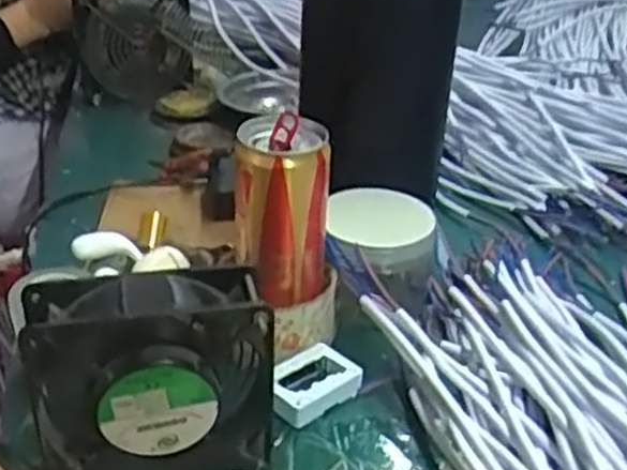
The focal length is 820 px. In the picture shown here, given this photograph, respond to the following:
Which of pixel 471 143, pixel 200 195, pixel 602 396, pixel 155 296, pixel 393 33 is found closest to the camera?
pixel 155 296

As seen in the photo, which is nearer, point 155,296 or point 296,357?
point 155,296

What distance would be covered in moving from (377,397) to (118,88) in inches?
20.38

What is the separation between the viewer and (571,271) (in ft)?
2.12

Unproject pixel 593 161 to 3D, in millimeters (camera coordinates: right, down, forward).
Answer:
(253, -66, 760)

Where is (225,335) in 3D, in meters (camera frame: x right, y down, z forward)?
(-0.044, 0.050, 0.409)

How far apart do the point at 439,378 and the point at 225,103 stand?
1.446 ft

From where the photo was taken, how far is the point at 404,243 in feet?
1.76

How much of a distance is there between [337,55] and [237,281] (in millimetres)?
346

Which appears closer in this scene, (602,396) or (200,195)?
(602,396)

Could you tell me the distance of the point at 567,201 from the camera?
68.4 centimetres

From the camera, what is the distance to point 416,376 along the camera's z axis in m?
0.50

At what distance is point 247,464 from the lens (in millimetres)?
442

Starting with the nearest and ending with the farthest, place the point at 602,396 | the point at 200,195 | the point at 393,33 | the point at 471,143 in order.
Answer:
the point at 602,396 < the point at 393,33 < the point at 200,195 < the point at 471,143

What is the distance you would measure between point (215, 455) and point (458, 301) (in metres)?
0.21

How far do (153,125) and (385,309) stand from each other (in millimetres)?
431

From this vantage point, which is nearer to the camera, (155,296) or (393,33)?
(155,296)

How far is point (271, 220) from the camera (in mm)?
488

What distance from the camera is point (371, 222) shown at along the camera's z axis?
22.41 inches

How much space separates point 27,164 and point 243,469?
0.82m

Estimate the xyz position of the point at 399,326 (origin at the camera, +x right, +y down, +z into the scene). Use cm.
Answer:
(5.4, 5.7, 51.5)

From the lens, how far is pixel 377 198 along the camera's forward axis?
0.60 m

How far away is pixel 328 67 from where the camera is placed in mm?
736
